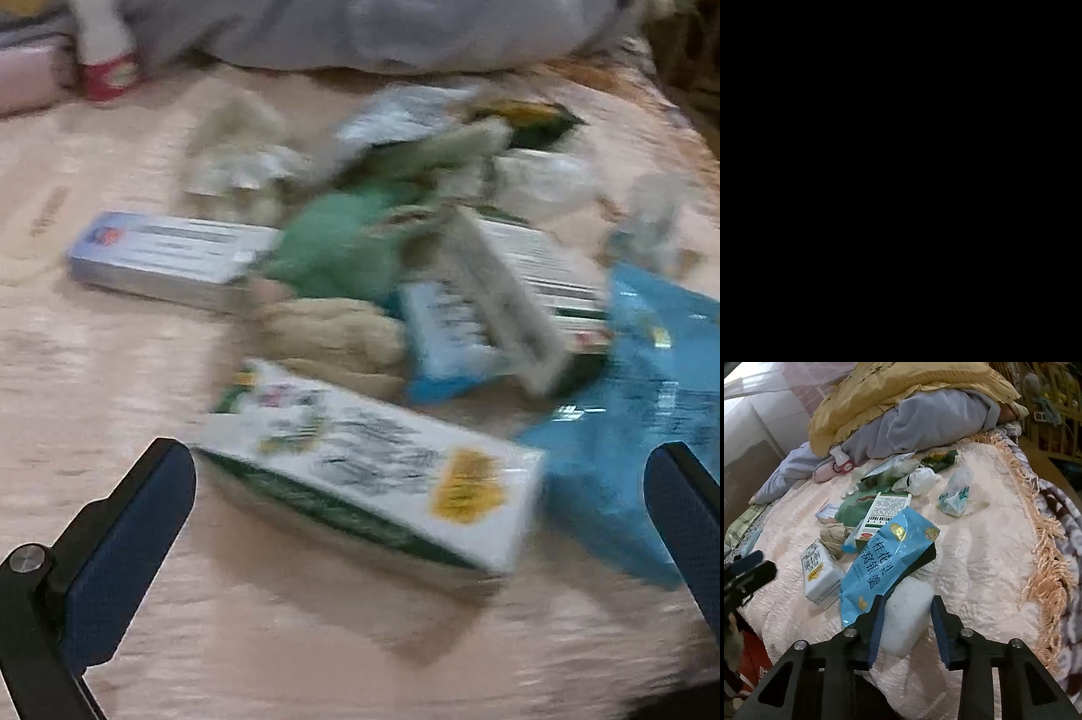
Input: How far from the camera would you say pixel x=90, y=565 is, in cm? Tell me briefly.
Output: That's 7.4 cm.
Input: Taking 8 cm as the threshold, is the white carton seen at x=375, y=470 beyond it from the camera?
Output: yes
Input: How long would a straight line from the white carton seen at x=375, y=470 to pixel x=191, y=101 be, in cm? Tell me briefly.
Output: The distance is about 34.5 cm.
